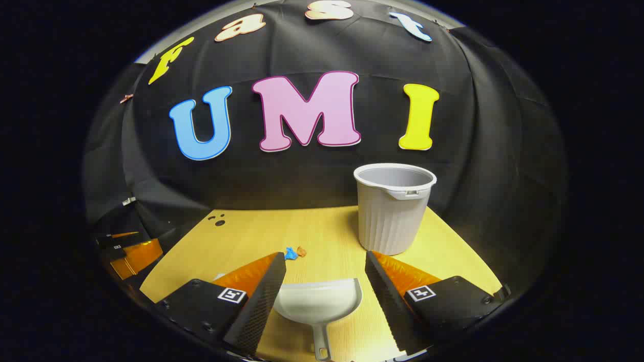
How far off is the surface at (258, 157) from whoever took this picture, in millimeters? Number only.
609
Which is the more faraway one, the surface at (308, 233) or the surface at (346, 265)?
surface at (308, 233)
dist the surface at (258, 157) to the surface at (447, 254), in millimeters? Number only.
775
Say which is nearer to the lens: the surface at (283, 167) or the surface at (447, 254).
surface at (447, 254)
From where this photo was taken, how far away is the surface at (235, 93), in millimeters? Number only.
478
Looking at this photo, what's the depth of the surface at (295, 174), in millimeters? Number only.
649
